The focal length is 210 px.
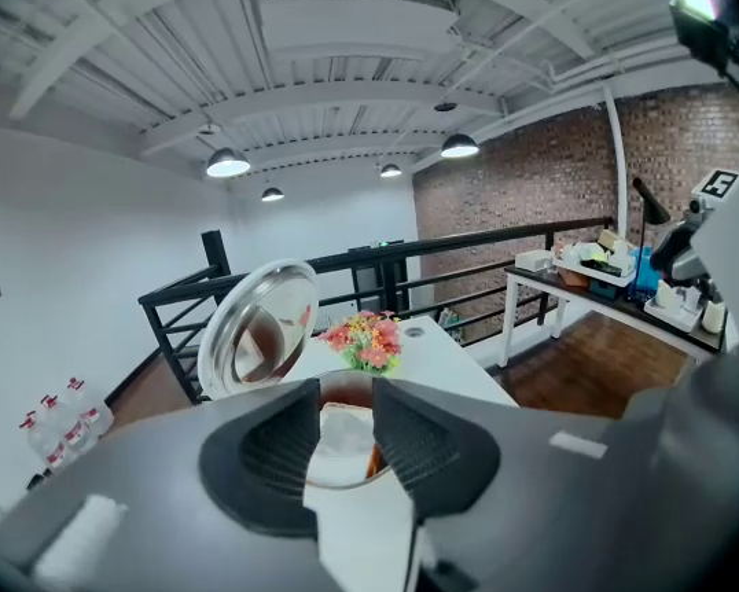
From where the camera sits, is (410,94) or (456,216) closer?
(410,94)

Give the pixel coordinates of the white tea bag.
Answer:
[339,433]

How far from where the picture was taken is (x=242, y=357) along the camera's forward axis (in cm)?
13.7

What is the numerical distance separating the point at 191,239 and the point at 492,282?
246.44 inches

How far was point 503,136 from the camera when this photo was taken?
2.779 metres

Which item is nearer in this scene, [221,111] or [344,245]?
[221,111]

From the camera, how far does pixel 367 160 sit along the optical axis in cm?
557.3

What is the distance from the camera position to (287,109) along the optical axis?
190.4 centimetres

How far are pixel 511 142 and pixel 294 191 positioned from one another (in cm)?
547.9

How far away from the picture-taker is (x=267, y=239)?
5.694m

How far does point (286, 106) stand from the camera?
1.858 meters

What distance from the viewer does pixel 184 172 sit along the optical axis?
2660 millimetres

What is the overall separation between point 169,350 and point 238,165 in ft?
6.821

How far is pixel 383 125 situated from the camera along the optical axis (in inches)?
138.30

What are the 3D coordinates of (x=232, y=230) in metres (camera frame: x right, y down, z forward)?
(-3.848, -1.826, 4.936)

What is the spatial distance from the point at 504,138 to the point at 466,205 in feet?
5.645

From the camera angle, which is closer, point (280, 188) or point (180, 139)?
point (180, 139)

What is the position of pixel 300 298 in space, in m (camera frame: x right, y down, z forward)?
(-0.060, 0.003, 0.174)
